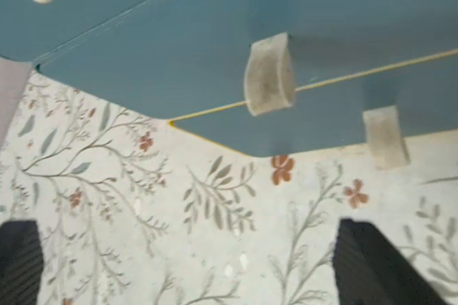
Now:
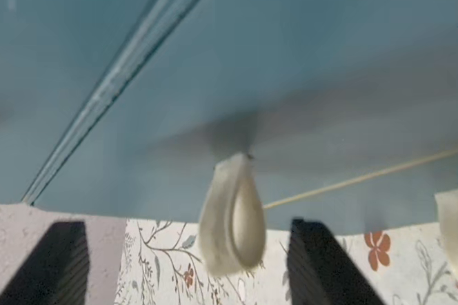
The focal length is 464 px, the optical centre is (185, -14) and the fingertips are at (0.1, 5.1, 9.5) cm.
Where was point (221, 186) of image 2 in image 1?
[270, 56]
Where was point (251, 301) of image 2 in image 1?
[147, 215]
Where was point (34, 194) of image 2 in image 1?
[55, 53]
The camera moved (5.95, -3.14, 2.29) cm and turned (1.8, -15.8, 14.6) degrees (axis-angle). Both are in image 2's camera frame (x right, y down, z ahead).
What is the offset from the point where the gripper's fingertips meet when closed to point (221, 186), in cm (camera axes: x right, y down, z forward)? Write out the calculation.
Same point in image 1: (270, 56)
Lens distortion: small
With the camera's turn undone = (270, 56) rotated by (-1.8, 15.8, -14.6) degrees = (432, 35)
Shift in x = 432 - 221 = 211 px
Pixels from centre = 432 - 185 = 247 px
Depth = (focal length · move right - pixels from centre · move ahead) / shift = (464 · 5.95 - 247 · 2.29) / 211 = (2760.8 - 565.63) / 211 = 2195.17 / 211 = 10.4 cm
Right of the camera ≈ 0.8 cm
Down from the camera ≈ 4.2 cm
Offset = (right, down, depth) - fingertips = (0.8, 4.2, 10.4) - (0.1, 5.1, 9.5) = (0.7, -0.9, 0.9) cm
If I closed now, would that point be between the fingertips? maybe
